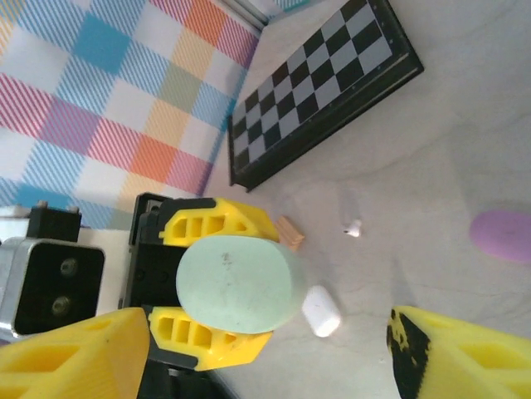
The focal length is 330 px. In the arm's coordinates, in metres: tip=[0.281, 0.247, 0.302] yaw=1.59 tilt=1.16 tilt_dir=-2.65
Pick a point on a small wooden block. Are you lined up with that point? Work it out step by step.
Small wooden block: pixel (290, 233)
Where the gripper would land if lowered straight down: (518, 356)
Offset right in the image: about -0.230 m
Offset up in the image: about 0.177 m
Image right, in the arm's axes = (cos(yaw), sin(yaw)) = (cos(1.59), sin(1.59)) = (-0.019, 1.000)
Image up, in the arm's axes = (-sin(yaw), cos(yaw)) = (-1.000, -0.019)
Move = offset right * image right + offset up * image up = -0.230 * (-0.019, 1.000) + 0.177 * (-1.000, -0.019) = (-0.173, -0.233) m
Target = tip + move = (0.281, 0.247) + (-0.173, -0.233) = (0.108, 0.014) m
Length of the move = sqrt((-0.173)^2 + (-0.233)^2) = 0.290 m
Lined up (within 0.02 m)? 0.290 >= 0.02, so no
